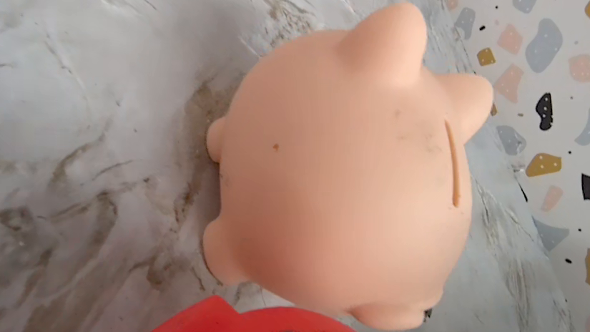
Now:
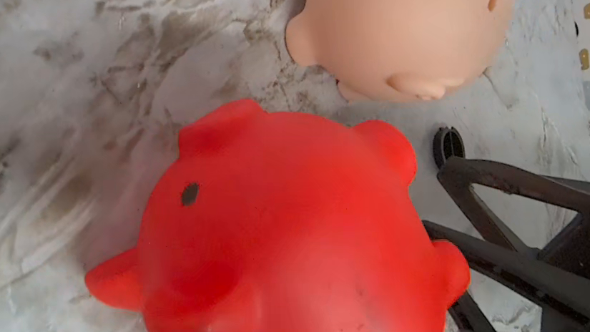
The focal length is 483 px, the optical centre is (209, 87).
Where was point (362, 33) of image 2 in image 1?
[303, 261]
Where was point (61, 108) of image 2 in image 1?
out of view
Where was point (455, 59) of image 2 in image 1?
[428, 275]
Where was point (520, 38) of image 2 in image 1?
hidden
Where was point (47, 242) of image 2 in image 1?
out of view
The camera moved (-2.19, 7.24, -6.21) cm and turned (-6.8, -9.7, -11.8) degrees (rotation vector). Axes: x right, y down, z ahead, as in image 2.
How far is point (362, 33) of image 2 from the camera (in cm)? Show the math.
Same point in image 1: (303, 261)
Lens distortion: small, but non-square pixels can throw off triangulation
Depth ≈ 23.8 cm
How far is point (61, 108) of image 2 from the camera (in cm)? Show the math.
Same point in image 1: out of view, so can't triangulate
Depth ≈ 19.5 cm
